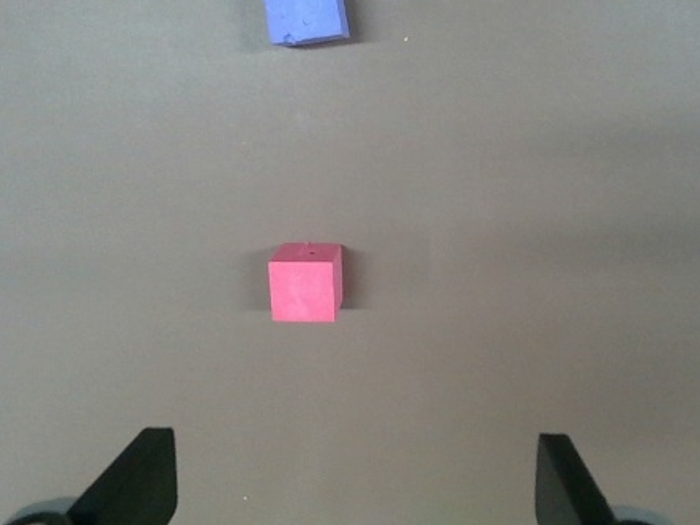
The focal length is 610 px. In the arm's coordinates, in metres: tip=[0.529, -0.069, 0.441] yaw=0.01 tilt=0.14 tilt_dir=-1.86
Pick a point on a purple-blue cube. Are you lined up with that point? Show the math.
Purple-blue cube: pixel (306, 3)
Where the gripper would land: (404, 200)
Gap right in the picture ≈ -0.076 m
Gap up in the picture ≈ 0.175 m
Picture right, in the arm's axes = (cos(yaw), sin(yaw)) = (cos(0.01), sin(0.01)) = (1.000, 0.010)
Picture up, in the arm's axes = (-sin(yaw), cos(yaw)) = (-0.010, 1.000)
Move = gap right × picture right + gap up × picture up = -0.076 × (1.000, 0.010) + 0.175 × (-0.010, 1.000) = (-0.078, 0.174) m
Target = tip + move = (0.529, -0.069) + (-0.078, 0.174) = (0.451, 0.105) m
Length of the move = √((-0.078)² + 0.174²) = 0.191 m
Lined up (within 0.02 m)? 0.191 ≥ 0.02, so no
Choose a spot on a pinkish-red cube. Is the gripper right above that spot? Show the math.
Pinkish-red cube: pixel (306, 282)
Where the gripper would land: (404, 200)
Gap right in the picture ≈ -0.090 m
Gap up in the picture ≈ -0.068 m
Picture right, in the arm's axes = (cos(yaw), sin(yaw)) = (cos(0.01), sin(0.01)) = (1.000, 0.010)
Picture up, in the arm's axes = (-sin(yaw), cos(yaw)) = (-0.010, 1.000)
Move = gap right × picture right + gap up × picture up = -0.090 × (1.000, 0.010) + (-0.068) × (-0.010, 1.000) = (-0.089, -0.069) m
Target = tip + move = (0.529, -0.069) + (-0.089, -0.069) = (0.440, -0.138) m
Length of the move = √((-0.089)² + (-0.069)²) = 0.113 m
Lined up (within 0.02 m)? 0.113 ≥ 0.02, so no
